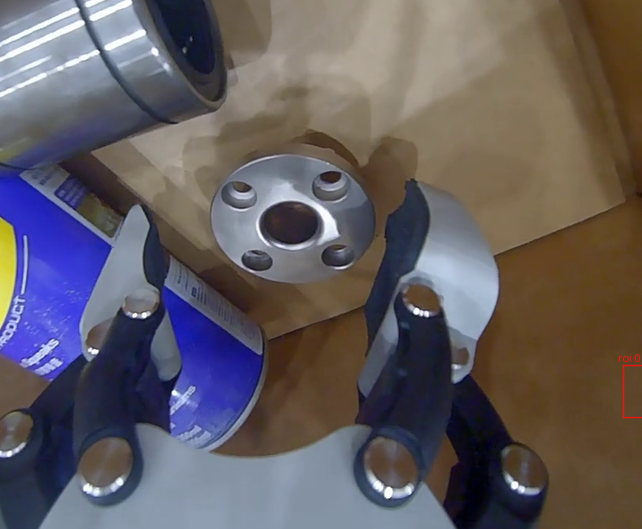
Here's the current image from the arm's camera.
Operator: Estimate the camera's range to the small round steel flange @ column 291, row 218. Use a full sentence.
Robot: The small round steel flange @ column 291, row 218 has a depth from the camera of 136 millimetres.
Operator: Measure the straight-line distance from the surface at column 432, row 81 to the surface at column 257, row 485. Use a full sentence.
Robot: The surface at column 432, row 81 and the surface at column 257, row 485 sit about 119 millimetres from each other.
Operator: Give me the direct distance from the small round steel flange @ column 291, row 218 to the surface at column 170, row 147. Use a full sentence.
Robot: The direct distance between the small round steel flange @ column 291, row 218 and the surface at column 170, row 147 works out to 53 millimetres.
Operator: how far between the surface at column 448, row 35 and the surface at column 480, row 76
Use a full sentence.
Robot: In the real scene, the surface at column 448, row 35 and the surface at column 480, row 76 are separated by 18 millimetres, point to point.
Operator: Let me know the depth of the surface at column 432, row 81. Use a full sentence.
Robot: The camera is separated from the surface at column 432, row 81 by 120 millimetres.
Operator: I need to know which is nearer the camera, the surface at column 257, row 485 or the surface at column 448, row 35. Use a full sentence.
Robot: Weighing the surface at column 257, row 485 against the surface at column 448, row 35 for camera distance, the nearer is the surface at column 257, row 485.
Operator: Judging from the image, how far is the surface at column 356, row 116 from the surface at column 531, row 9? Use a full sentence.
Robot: Measured in 3D, the distance from the surface at column 356, row 116 to the surface at column 531, row 9 is 59 millimetres.
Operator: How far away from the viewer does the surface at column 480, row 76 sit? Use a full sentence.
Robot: The estimated depth of the surface at column 480, row 76 from the camera is 120 millimetres.
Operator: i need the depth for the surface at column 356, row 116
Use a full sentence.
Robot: The surface at column 356, row 116 has a depth from the camera of 126 millimetres.
